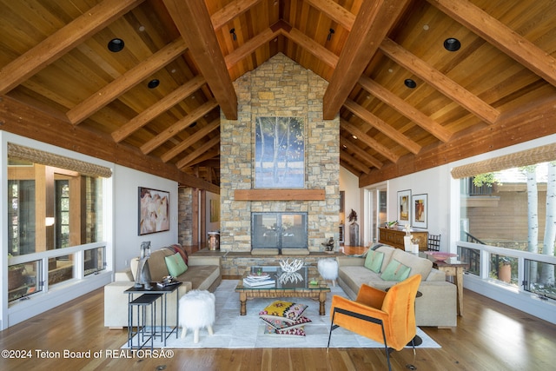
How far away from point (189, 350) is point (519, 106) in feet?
17.4

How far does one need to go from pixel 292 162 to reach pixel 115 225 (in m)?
4.16

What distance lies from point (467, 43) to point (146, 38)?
4470 millimetres

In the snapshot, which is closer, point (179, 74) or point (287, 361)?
point (287, 361)

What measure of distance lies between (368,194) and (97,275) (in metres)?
9.47

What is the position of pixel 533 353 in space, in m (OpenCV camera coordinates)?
(2.62, 1.72, 3.20)

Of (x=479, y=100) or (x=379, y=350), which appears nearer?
(x=379, y=350)

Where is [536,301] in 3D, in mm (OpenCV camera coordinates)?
(3525, 1588, 4254)

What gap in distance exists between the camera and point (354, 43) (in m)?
4.31

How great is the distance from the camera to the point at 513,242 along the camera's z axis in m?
4.86

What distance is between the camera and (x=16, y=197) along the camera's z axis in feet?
13.7

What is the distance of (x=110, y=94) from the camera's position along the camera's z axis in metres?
4.83

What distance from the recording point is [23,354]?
10.5 feet

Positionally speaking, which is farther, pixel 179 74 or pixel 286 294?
pixel 179 74

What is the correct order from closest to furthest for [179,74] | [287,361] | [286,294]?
[287,361], [286,294], [179,74]

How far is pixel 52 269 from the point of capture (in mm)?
4824

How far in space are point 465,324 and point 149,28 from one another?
5.85 m

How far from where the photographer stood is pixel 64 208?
523cm

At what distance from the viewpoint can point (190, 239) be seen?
40.4 feet

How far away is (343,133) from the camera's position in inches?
385

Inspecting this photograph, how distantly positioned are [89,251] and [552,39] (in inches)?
289

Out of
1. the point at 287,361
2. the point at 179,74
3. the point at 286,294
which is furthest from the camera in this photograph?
the point at 179,74

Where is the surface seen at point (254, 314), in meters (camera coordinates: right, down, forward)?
(-0.33, 1.78, 4.31)
